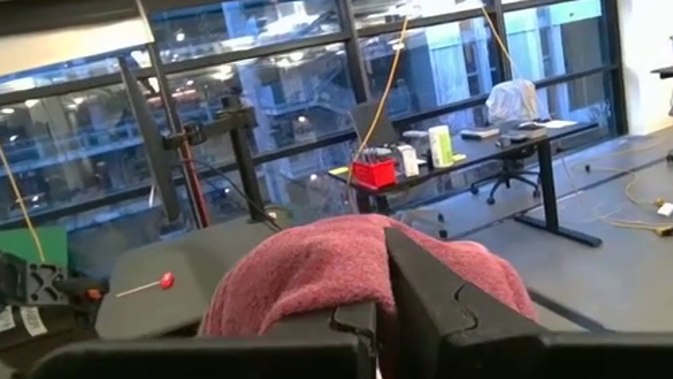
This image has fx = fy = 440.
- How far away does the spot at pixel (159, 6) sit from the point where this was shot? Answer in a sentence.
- It's roughly 338 cm from the lens.
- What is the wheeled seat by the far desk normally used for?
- It's an office chair, normally used for sitting at a desk.
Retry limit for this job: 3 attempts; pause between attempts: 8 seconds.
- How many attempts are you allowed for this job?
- I'm allowed 3 attempts.
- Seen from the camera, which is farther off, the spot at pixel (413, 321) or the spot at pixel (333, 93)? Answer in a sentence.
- I'd go with the spot at pixel (333, 93).
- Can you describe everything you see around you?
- I'm in an indoor workspace with large, dark-framed windows along the back. My gripper is in front with a pinkish-red cloth, and behind it are dark desks, a monitor on a stand, an office chair and a red basket. Yellow-orange cables hang down and also run across the grey floor.
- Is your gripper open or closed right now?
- My gripper looks closed on some soft fabric.
